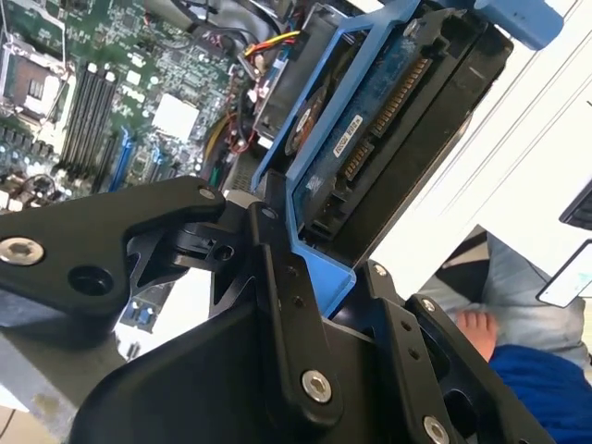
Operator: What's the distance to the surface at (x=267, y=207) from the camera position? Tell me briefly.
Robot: 11.4cm.
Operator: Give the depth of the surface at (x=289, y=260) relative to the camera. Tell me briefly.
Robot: 9.3cm or so.
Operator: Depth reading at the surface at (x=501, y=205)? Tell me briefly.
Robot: Approximately 65.4cm.
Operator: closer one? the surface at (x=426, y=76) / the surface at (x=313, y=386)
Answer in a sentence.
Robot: It looks like the surface at (x=313, y=386) is nearer.
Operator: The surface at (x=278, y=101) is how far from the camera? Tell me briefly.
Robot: Roughly 33.0cm.
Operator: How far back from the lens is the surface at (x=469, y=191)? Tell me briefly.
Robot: Close to 52.4cm.
